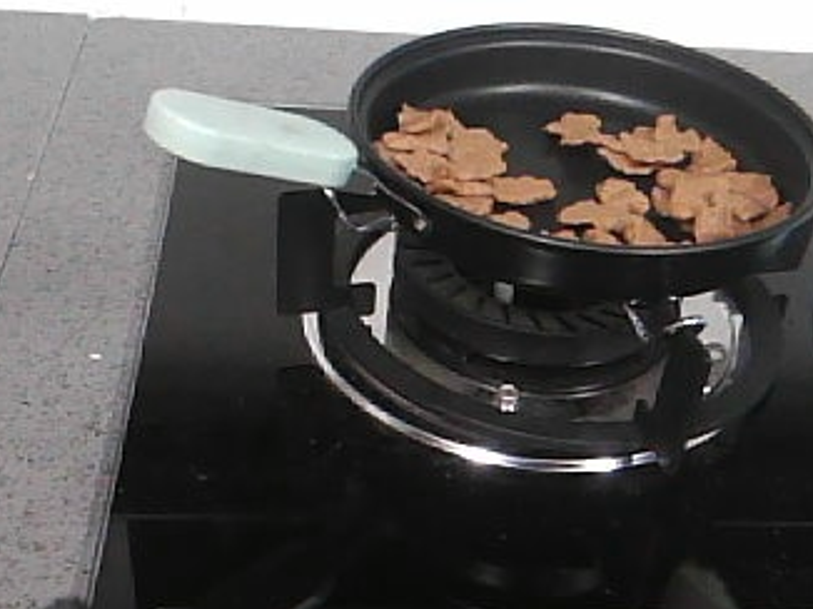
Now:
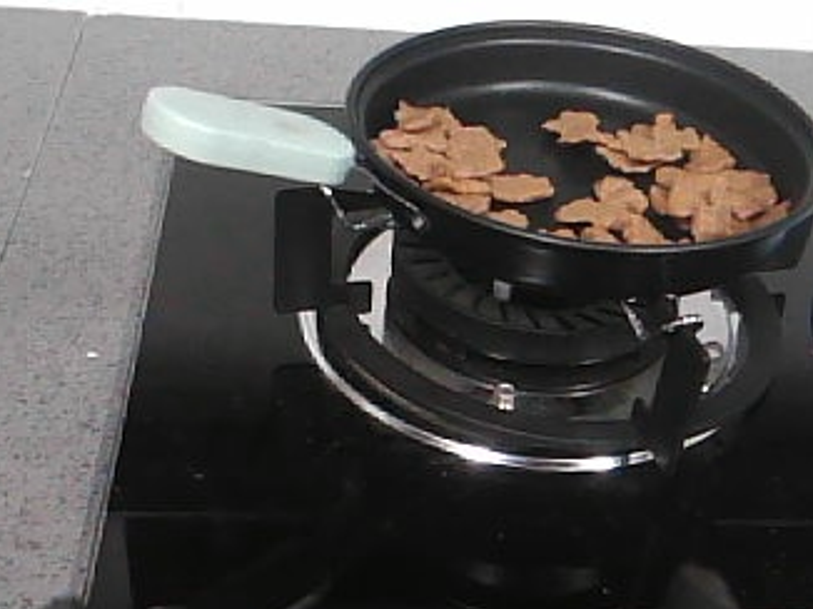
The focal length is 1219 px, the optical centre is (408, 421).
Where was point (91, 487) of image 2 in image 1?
[95, 489]
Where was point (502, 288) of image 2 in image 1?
[504, 289]
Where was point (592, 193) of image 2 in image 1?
[594, 195]
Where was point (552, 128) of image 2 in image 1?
[554, 130]
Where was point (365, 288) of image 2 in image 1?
[368, 290]
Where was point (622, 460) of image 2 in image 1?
[624, 461]
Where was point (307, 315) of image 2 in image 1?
[310, 317]
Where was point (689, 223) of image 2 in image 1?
[691, 224]
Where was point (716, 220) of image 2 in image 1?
[718, 222]
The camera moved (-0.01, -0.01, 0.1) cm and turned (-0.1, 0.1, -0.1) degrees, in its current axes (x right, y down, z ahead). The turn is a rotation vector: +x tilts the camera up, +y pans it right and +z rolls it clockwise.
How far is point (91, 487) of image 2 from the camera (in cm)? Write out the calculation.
Match in image 1: (95, 489)
Lens distortion: small
With the camera's turn undone = (95, 489) rotated by (0.1, -0.1, 0.1) degrees = (93, 486)
Parallax in x = 93 − 91 = 2 px, too small to triangulate
Estimated depth ≈ 39.7 cm
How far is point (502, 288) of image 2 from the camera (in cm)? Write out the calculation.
Match in image 1: (504, 289)
Lens distortion: small
With the camera's turn undone = (504, 289) rotated by (0.1, -0.1, 0.1) degrees = (502, 287)
Parallax in y = 287 − 288 = -1 px, too small to triangulate
Estimated depth ≈ 42.9 cm
